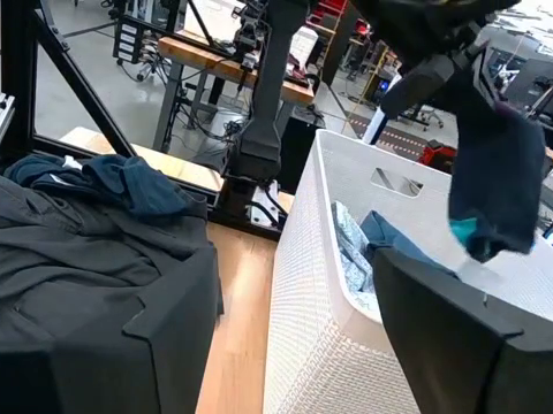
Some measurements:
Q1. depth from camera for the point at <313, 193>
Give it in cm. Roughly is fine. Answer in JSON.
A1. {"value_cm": 42}

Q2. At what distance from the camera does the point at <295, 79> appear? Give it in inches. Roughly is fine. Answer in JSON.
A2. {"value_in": 76}

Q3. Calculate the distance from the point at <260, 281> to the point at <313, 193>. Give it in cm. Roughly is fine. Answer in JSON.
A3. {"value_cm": 20}

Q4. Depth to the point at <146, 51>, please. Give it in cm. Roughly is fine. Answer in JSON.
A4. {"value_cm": 204}

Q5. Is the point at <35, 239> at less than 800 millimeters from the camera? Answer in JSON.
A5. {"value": true}

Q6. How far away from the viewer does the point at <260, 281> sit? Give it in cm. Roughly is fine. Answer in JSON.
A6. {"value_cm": 56}

